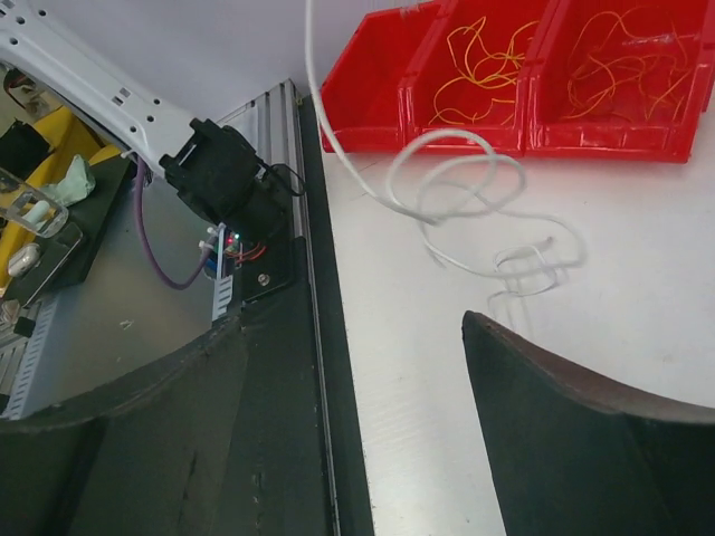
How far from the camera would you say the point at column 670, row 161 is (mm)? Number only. 324
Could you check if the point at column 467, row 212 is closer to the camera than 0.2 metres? No.
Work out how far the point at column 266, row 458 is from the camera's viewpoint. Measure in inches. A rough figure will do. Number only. 15
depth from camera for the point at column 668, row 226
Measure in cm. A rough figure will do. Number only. 33
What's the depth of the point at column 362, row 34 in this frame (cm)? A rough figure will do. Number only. 52
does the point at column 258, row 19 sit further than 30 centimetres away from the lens Yes.
